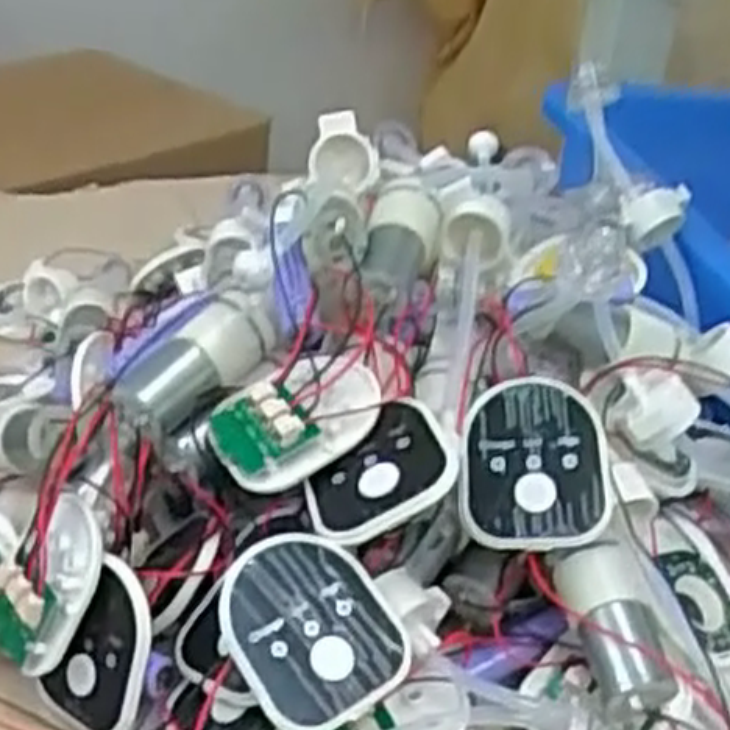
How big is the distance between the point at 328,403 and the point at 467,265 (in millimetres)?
109

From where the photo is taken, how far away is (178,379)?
420 mm

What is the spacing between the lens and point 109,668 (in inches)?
15.54

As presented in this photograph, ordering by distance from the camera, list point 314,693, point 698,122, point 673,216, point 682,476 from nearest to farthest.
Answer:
point 314,693
point 682,476
point 673,216
point 698,122

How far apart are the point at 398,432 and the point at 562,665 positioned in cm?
9.8

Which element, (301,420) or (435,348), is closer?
(301,420)

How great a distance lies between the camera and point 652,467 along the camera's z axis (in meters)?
0.466

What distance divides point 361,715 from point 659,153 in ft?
1.643

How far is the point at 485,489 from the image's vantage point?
0.421 meters

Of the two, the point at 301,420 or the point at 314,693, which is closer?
the point at 314,693

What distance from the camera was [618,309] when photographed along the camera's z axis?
472 millimetres

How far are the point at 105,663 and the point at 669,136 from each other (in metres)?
0.512

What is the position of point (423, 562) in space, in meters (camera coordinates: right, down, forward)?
(0.020, 0.066, 0.414)

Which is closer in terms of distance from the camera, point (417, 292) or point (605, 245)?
point (605, 245)

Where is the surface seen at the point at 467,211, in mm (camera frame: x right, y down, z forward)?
(41, -61, 500)

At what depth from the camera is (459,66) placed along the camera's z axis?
8.298ft

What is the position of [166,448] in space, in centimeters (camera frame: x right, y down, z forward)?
(-7.0, 2.9, 43.1)

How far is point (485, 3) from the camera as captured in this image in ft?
7.720

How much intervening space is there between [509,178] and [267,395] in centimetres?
18.9

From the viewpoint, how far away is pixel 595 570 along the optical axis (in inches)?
16.58

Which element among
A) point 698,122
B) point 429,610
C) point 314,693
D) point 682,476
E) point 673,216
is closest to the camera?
point 314,693

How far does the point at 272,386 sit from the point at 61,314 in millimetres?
227

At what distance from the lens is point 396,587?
0.397 metres
